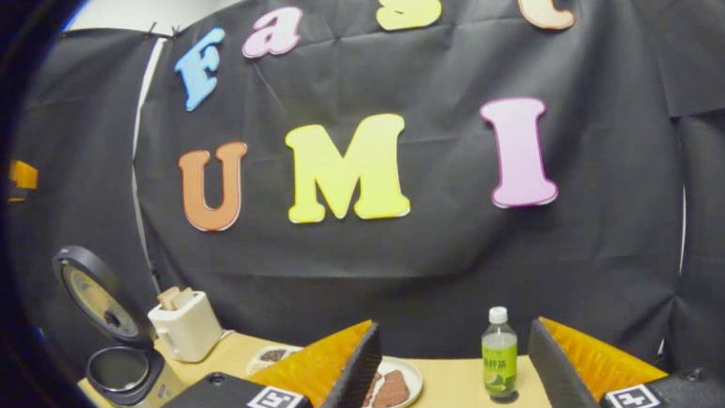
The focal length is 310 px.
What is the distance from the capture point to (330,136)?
2.664 ft

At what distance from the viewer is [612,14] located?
0.51 meters

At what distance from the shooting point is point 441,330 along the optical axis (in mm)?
715

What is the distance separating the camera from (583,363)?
0.07m

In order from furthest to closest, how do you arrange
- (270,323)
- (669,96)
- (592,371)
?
(270,323), (669,96), (592,371)

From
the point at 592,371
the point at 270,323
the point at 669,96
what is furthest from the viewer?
the point at 270,323

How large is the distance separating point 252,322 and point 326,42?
3.368 ft

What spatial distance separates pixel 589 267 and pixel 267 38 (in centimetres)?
126.8

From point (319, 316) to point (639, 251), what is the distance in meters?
0.92

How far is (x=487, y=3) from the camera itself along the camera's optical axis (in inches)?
25.94

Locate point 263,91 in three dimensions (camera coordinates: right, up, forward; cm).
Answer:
(-34.2, 39.9, 86.8)

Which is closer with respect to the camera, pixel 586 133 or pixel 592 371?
pixel 592 371

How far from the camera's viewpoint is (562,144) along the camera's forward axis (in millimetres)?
602

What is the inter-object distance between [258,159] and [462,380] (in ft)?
2.77

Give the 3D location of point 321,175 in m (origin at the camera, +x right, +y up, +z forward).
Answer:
(-0.115, 0.086, 0.821)

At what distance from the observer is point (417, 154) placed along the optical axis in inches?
29.08

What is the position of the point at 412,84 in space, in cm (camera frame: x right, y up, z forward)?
(11.6, 36.5, 74.1)

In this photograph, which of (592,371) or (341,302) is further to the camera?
(341,302)

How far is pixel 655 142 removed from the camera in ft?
1.61

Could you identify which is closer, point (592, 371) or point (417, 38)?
point (592, 371)

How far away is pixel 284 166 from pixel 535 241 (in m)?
0.72

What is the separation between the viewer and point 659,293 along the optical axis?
1.554ft

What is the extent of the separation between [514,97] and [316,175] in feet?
1.90
